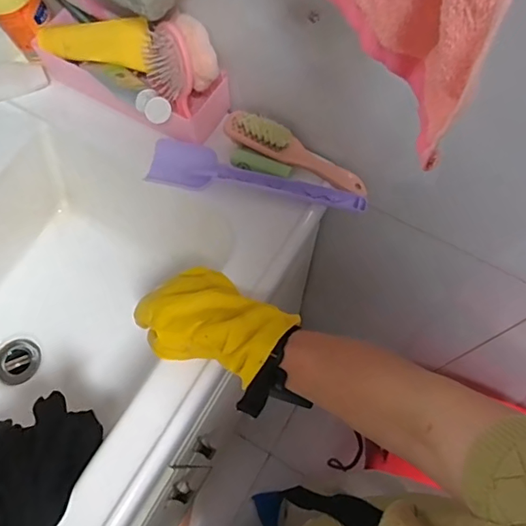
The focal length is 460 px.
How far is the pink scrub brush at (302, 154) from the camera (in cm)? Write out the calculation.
Edges: (225, 122), (365, 186)
Actual size across the view ≈ 18.4 cm
Size in pixels = √((365 - 225)² + (186 - 122)²) = 154 px
Depth = focal length · actual size / size in pixels = 460 · 18.4 / 154 = 55.0 cm
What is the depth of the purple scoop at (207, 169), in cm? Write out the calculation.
Edges: (153, 159), (366, 201)
Actual size across the view ≈ 25.8 cm
Size in pixels = √((366 - 153)² + (201 - 159)²) = 217 px
Depth = focal length · actual size / size in pixels = 460 · 25.8 / 217 = 54.7 cm
